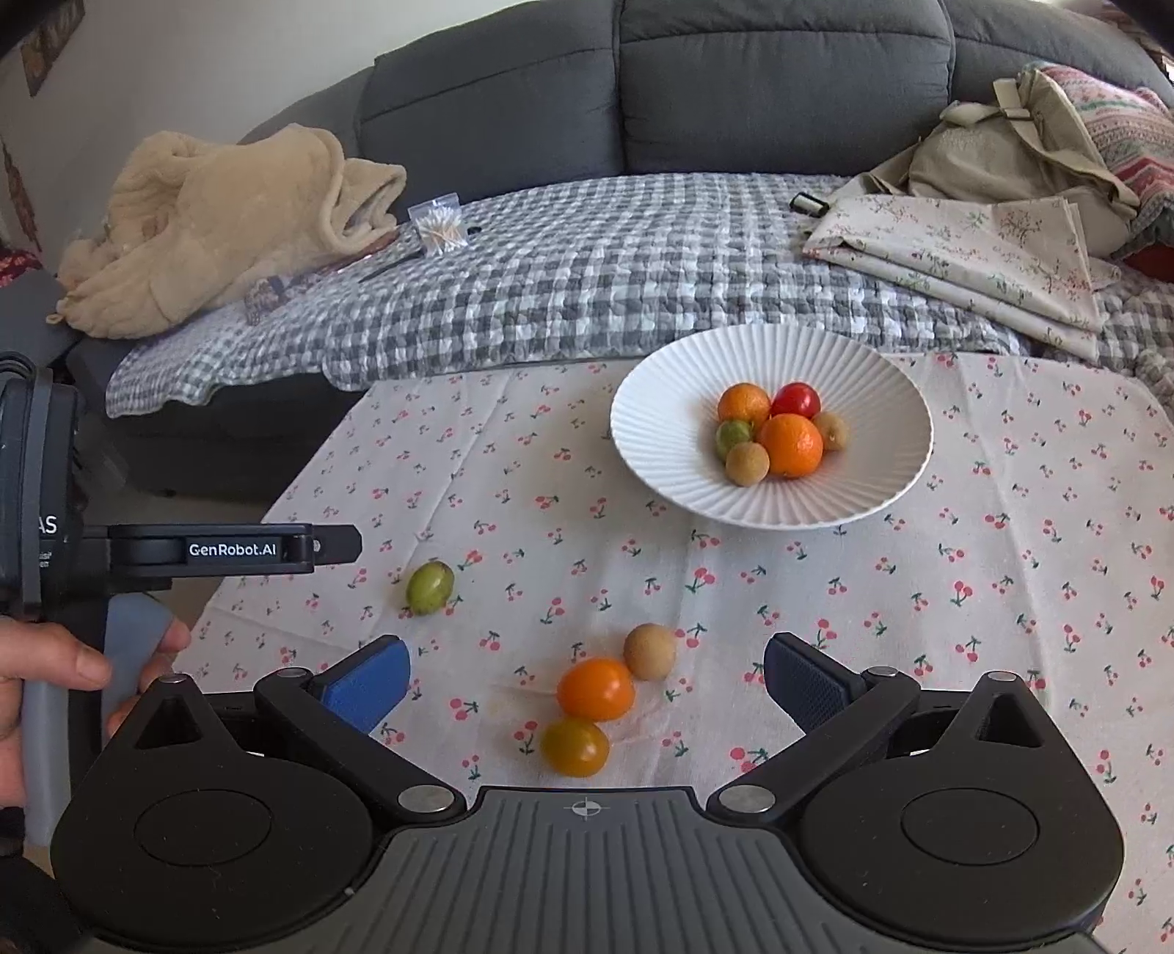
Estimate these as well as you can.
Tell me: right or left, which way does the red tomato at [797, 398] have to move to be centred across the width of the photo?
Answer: left
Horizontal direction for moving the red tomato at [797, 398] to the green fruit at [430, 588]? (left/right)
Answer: left
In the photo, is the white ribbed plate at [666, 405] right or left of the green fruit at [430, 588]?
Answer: right
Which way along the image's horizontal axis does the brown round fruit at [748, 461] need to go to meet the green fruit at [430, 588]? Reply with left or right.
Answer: left
